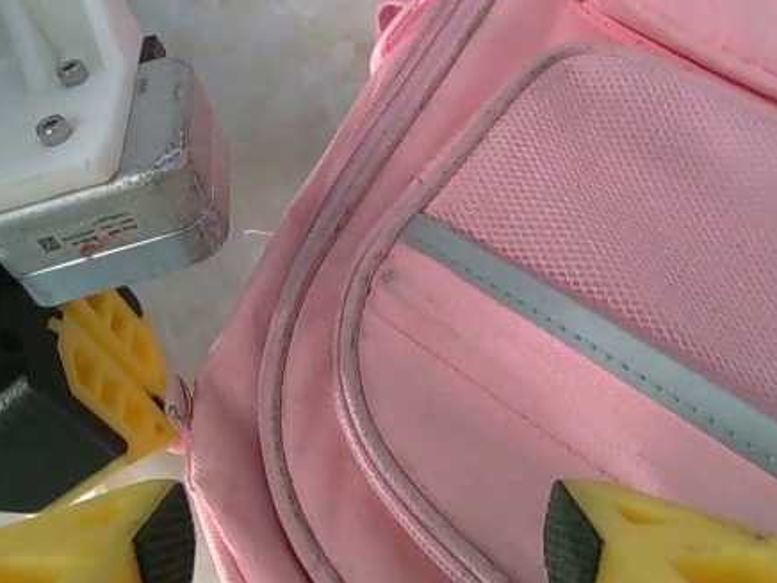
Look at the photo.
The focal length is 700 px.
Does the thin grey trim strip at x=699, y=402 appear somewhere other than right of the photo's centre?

no

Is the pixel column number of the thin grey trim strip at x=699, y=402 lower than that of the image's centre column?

no

